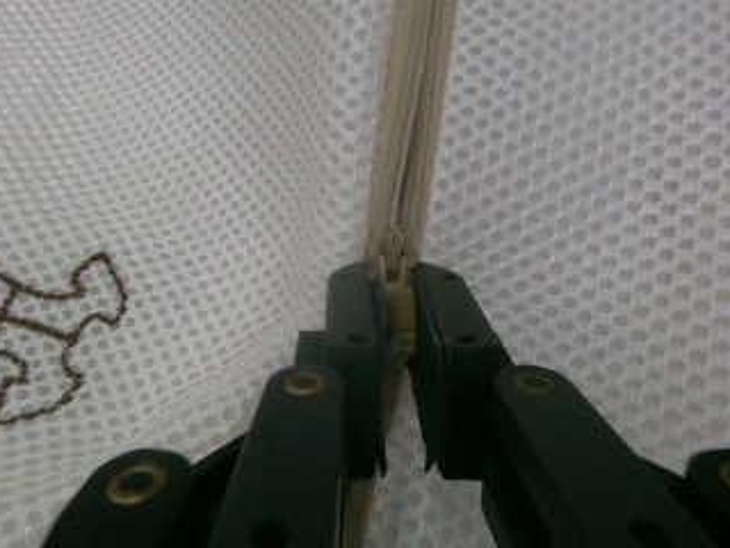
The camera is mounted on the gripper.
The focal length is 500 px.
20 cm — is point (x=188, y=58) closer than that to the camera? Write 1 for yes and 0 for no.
1

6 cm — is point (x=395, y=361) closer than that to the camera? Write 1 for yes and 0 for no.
0

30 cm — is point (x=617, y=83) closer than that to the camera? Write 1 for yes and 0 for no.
1

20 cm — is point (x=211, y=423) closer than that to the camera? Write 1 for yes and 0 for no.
1

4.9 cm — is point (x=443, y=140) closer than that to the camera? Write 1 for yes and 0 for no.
0

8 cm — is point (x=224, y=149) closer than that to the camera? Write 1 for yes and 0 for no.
0

